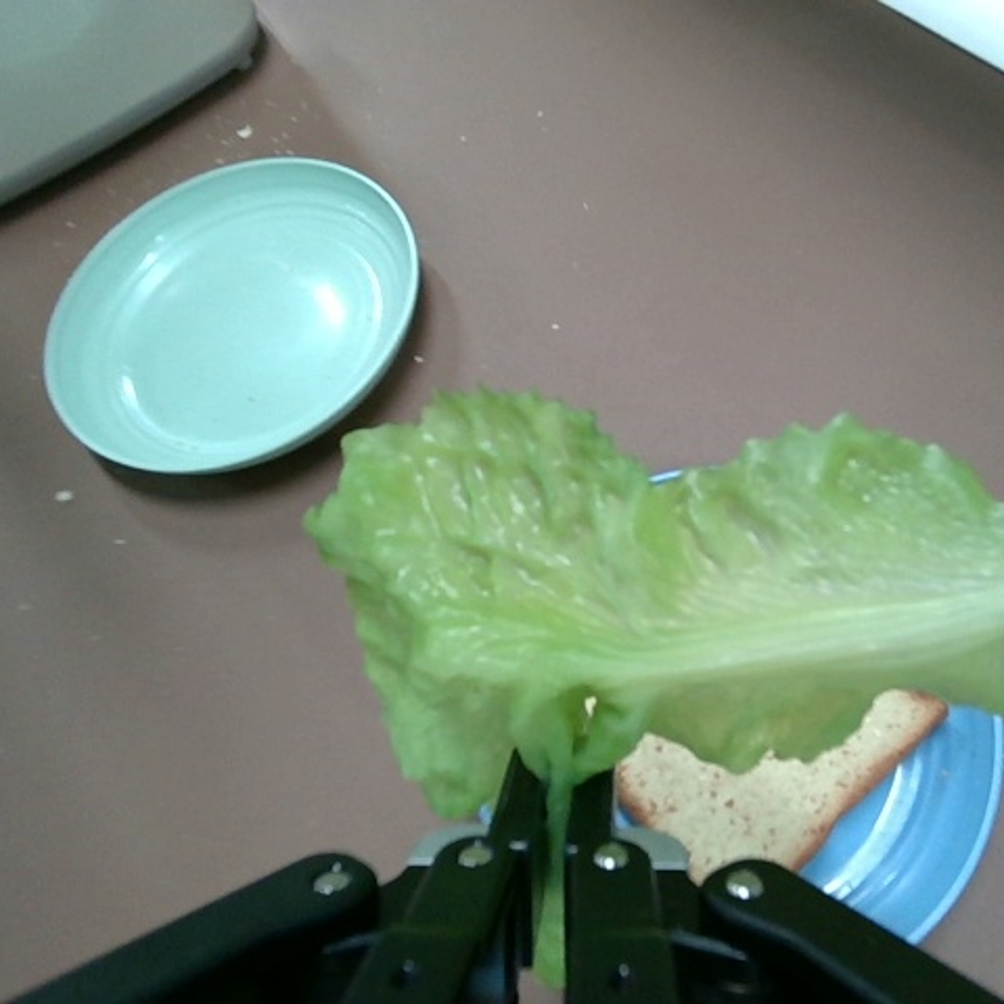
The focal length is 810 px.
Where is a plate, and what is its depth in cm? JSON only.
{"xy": [241, 312], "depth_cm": 44.3}
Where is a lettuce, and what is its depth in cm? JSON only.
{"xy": [561, 605], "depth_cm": 13.8}
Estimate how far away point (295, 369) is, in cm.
42.6
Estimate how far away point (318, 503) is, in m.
0.397
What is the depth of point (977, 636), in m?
0.125
